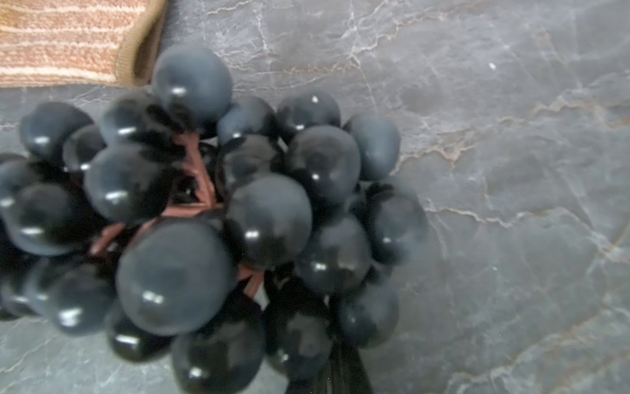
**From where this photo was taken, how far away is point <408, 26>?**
114 millimeters.

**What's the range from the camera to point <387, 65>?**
114 millimeters.

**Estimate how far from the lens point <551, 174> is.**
95 millimeters.

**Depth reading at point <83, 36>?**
139 millimeters.

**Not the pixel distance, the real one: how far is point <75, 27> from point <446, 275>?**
196 millimeters.

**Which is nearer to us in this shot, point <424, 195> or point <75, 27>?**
Point <424, 195>.

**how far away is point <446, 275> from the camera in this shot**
97 millimeters.

